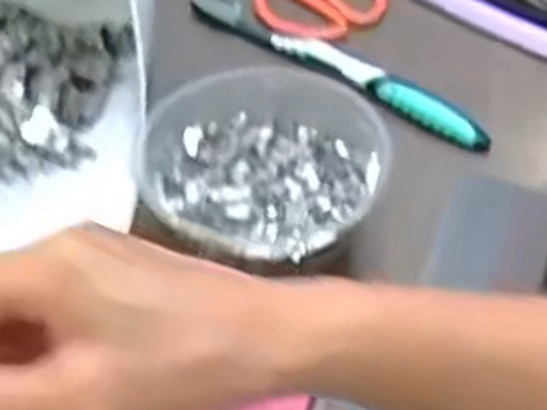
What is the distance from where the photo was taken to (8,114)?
0.549 metres

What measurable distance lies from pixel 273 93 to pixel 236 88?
1.8 centimetres

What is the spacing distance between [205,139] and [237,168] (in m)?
0.020

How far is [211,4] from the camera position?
0.629 m

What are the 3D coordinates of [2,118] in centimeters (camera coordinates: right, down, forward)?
(-12.8, -4.1, 54.8)

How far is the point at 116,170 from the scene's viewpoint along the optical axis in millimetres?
550

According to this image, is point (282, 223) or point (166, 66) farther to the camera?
point (166, 66)

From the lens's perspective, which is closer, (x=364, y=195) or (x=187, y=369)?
(x=187, y=369)

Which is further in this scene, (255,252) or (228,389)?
(255,252)

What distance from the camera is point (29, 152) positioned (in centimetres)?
54.2

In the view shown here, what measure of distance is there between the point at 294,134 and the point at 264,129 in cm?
1.4

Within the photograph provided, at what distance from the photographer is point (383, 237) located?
22.58 inches

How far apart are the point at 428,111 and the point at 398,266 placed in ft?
0.253

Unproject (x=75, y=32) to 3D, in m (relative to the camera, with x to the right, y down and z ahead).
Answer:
(-0.100, -0.087, 0.587)

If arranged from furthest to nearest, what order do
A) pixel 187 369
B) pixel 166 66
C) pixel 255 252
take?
pixel 166 66
pixel 255 252
pixel 187 369

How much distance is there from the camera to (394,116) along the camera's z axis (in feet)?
1.875

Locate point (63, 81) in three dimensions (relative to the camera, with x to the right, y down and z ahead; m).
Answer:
(-0.103, -0.061, 0.569)

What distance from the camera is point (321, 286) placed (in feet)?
1.216

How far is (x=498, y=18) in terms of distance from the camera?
62.5cm

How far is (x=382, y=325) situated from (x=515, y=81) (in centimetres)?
27.3

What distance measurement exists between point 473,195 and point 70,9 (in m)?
0.219

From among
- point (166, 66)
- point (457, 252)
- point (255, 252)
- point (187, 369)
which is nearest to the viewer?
point (187, 369)

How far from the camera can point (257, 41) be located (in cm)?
62.2
